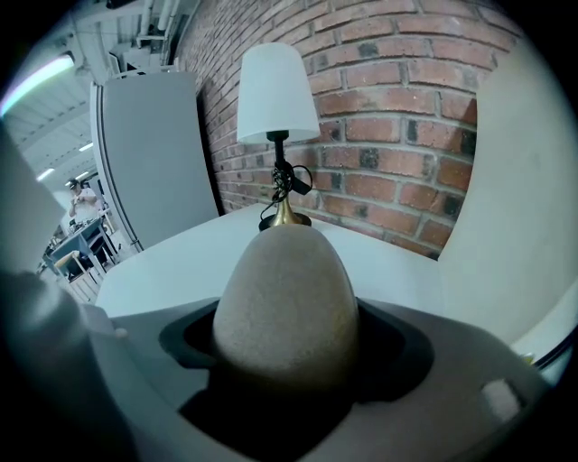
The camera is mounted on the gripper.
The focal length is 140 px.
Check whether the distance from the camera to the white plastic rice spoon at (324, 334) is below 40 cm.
No white plastic rice spoon in view, so I can't say.
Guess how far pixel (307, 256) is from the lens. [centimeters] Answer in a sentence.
Pixel (307, 256) is at a depth of 8.5 cm.
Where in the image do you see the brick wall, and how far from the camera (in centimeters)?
(388, 134), 19.1 cm
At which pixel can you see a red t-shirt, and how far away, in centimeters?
This photo doesn't show any red t-shirt.
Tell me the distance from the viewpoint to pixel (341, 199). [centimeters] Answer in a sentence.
Pixel (341, 199) lies at roughly 32.2 cm from the camera.
